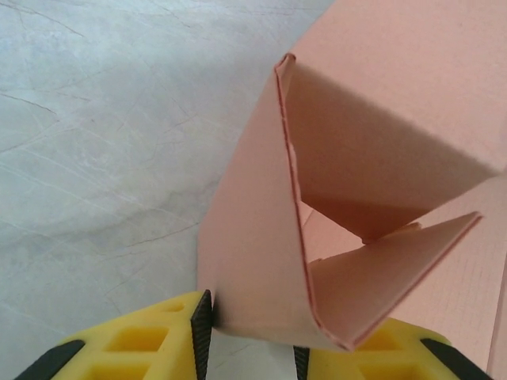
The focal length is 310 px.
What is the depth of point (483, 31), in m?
0.073
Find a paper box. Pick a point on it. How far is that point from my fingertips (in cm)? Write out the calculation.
Where the fingertips would meet: pixel (251, 308), depth ≈ 9.3 cm
Paper box: pixel (377, 122), depth ≈ 6.7 cm
Forward = object depth - fingertip depth = 6.7 - 9.3 = -2.6 cm
Right of the fingertips ≈ 2.7 cm
Down from the fingertips ≈ -5.0 cm
Total distance = sqrt(forward^2 + right^2 + down^2) = sqrt((-2.6)^2 + 2.7^2 + (-5.0)^2) = 6.2 cm
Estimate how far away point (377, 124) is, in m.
0.067
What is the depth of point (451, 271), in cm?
16.2
